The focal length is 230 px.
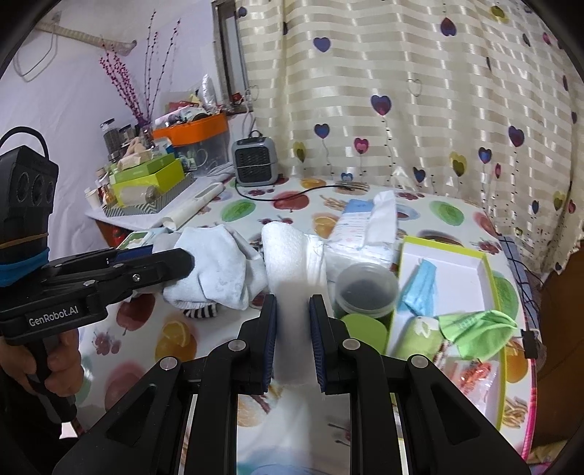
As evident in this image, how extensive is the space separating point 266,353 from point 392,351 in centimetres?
18.5

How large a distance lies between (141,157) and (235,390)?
0.787 m

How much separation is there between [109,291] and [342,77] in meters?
0.679

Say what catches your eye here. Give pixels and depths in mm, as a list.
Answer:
- green-rimmed box (449,266): 293 mm

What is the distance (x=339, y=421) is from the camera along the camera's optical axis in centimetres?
16.2

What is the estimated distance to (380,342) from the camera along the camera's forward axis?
0.550 feet

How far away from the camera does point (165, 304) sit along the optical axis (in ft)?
0.985

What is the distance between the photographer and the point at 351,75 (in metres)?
0.479

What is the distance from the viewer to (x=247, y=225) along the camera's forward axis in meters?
0.447

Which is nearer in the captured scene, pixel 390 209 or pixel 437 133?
pixel 390 209

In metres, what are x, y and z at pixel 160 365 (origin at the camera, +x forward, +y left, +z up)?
(0.061, 0.046, -0.043)

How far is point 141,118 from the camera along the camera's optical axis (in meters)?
0.735

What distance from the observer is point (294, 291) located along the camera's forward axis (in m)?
0.122

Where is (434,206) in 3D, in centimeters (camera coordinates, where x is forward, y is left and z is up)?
(43.9, -33.5, 9.0)

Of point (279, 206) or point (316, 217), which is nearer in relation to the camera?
point (316, 217)

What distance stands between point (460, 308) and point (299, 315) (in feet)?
0.846

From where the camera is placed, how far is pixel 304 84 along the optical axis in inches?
20.70

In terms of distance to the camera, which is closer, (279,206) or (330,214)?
(330,214)
